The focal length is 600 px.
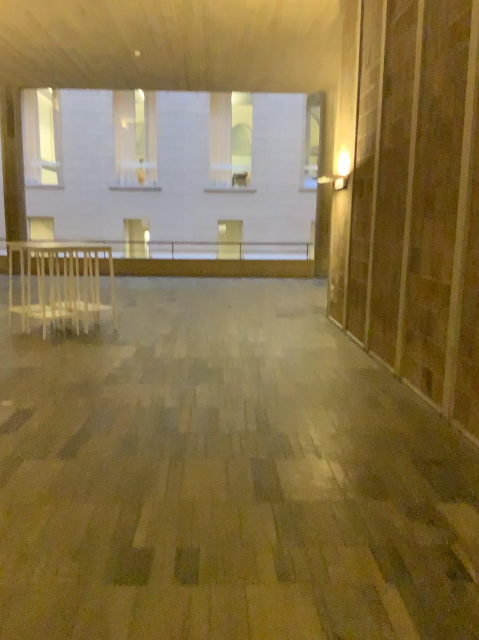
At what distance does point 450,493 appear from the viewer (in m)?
3.52

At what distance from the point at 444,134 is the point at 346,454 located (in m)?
2.50

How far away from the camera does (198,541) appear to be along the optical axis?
9.70ft

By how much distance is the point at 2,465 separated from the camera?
3.79 meters

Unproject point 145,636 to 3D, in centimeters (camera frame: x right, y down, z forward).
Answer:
(-36, 120, 227)

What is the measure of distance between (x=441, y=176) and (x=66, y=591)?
385cm

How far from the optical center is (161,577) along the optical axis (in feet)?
8.67

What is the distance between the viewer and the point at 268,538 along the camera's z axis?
3.00 meters

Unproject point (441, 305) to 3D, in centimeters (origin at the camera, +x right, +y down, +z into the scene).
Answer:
(159, -11, 474)

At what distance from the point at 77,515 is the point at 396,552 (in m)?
1.64

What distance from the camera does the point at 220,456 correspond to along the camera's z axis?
4007 millimetres

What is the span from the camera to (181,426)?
15.0 ft

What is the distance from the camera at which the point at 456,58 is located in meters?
4.35

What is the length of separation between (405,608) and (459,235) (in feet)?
9.22

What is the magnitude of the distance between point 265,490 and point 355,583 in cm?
96

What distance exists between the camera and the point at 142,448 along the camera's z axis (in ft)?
13.5

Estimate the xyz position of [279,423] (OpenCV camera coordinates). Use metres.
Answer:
(0.31, 0.80, 4.68)
